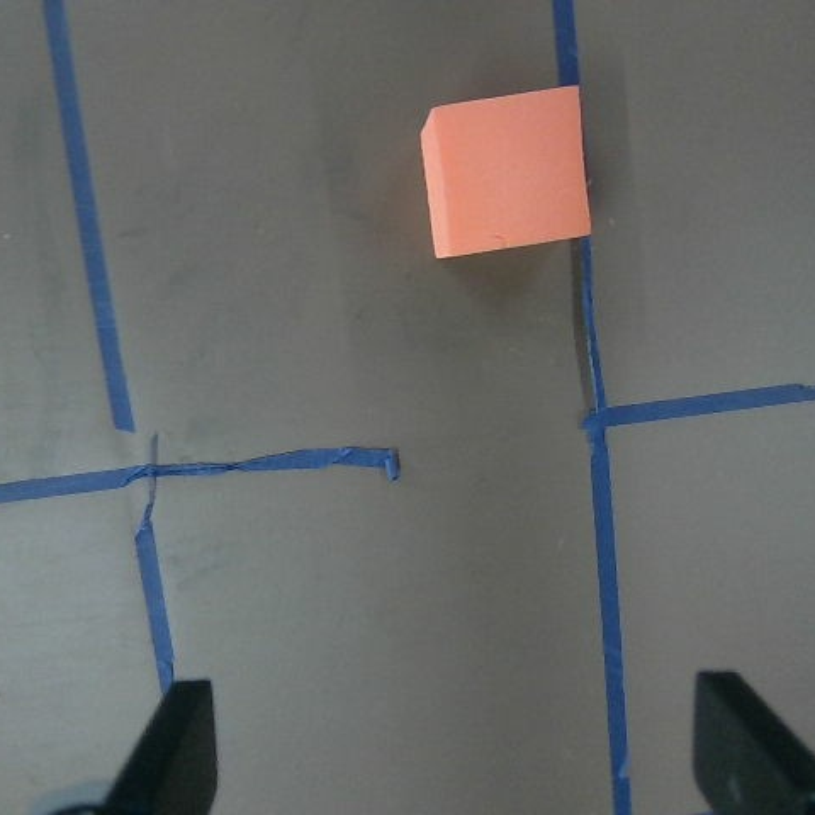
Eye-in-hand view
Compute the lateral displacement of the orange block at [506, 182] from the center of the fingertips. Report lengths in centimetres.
right: 3.5 centimetres
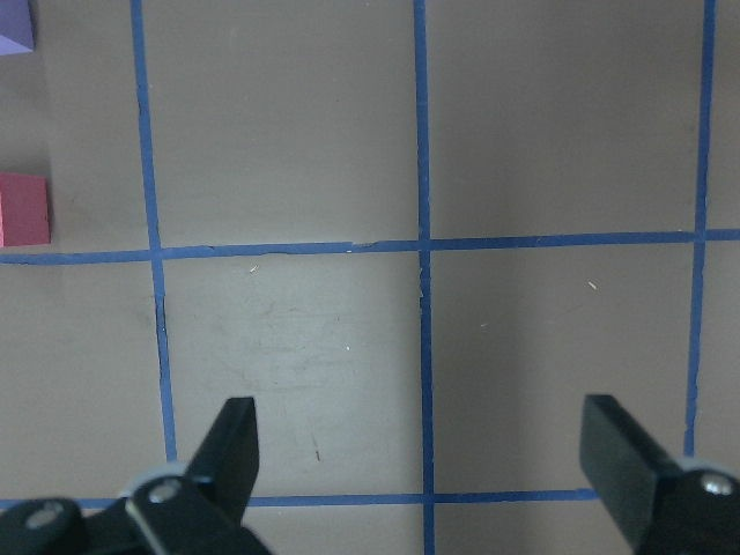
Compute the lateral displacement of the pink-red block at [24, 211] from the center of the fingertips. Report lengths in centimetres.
left: 31.7 centimetres
